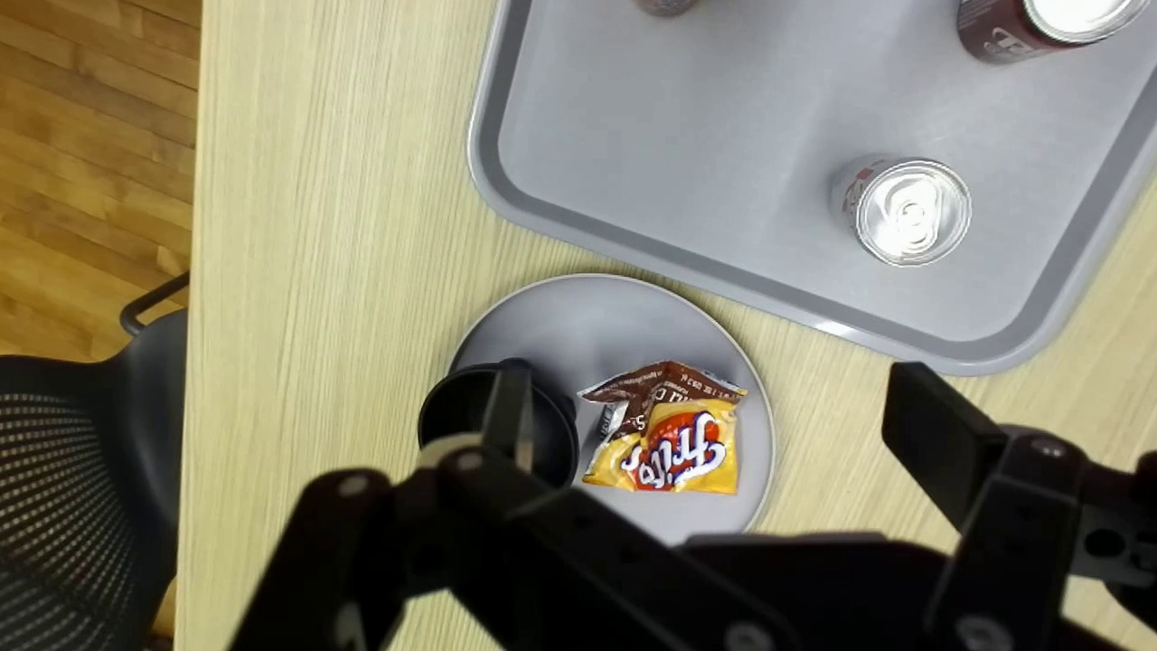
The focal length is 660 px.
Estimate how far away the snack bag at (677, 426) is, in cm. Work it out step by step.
True size ≈ 10.1 cm
Edges: (602, 424), (735, 428)
Size in the image = √((735 − 602)² + (428 − 424)²) = 133 px
Distance = focal length × true size / size in the image = 660 × 10.1 / 133 = 50.1 cm
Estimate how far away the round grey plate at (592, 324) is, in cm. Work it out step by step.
True size ≈ 24.7 cm
Edges: (523, 289), (761, 510)
Size in the image = √((761 − 523)² + (510 − 289)²) = 325 px
Distance = focal length × true size / size in the image = 660 × 24.7 / 325 = 50.2 cm
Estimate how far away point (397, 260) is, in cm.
52.7
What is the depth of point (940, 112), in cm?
41.3
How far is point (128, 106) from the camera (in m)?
1.361
